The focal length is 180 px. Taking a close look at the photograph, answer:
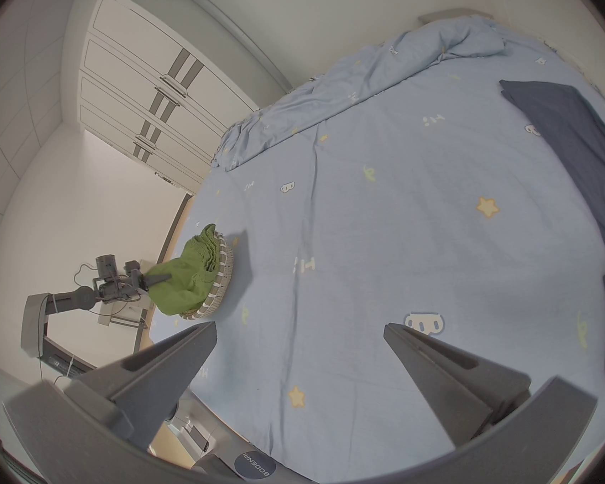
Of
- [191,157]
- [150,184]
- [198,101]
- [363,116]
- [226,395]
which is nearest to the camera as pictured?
[226,395]

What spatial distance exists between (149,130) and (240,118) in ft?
3.135

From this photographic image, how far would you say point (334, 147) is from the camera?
1.521ft

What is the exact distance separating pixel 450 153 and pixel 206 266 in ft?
1.961

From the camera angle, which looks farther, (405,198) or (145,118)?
(145,118)

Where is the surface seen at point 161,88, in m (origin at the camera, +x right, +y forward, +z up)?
(-1.002, 0.846, 1.094)

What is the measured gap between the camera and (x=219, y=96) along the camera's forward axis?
0.969 m

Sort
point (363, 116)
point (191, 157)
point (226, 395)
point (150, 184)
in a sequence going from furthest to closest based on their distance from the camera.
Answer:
point (150, 184) > point (191, 157) > point (363, 116) > point (226, 395)

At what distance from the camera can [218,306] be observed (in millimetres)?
438

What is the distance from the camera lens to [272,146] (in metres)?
0.697

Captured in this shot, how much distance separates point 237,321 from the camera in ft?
1.345

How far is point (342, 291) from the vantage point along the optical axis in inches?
11.70

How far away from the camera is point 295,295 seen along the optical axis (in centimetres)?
34.7

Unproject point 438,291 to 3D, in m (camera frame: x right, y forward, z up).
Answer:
(0.185, 0.212, -0.067)

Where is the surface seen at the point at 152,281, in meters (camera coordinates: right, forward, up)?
(-0.395, 0.394, -0.108)

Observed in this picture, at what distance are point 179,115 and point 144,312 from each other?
118.46 inches

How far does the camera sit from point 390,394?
190 millimetres

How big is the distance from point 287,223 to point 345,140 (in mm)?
273

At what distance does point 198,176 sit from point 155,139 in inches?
24.54

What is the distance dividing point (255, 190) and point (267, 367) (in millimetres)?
530

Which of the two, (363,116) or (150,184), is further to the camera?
(150,184)

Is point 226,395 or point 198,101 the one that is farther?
point 198,101

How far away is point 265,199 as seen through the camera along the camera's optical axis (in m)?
0.550
